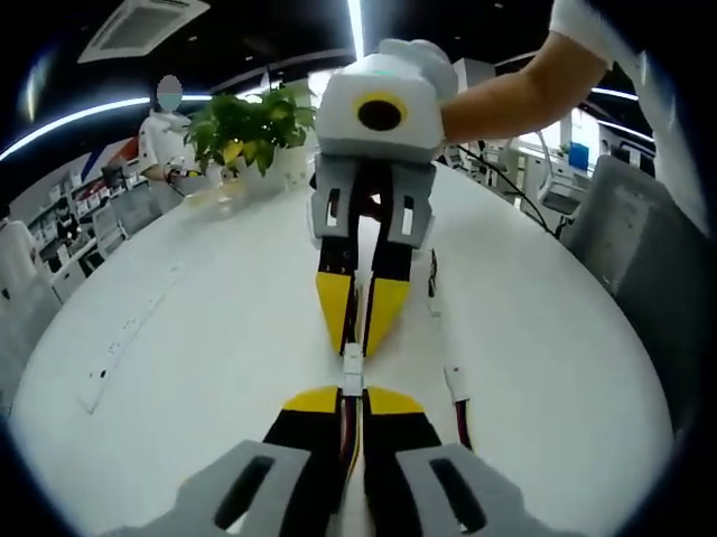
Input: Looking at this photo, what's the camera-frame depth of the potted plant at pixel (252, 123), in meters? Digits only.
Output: 0.427
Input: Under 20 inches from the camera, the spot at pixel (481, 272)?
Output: yes
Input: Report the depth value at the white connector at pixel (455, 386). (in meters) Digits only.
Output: 0.127
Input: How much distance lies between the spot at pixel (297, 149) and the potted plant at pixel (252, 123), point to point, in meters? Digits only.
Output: 0.139
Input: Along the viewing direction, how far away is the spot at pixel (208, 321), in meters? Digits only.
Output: 0.196
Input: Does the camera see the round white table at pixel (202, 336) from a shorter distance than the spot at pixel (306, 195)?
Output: yes
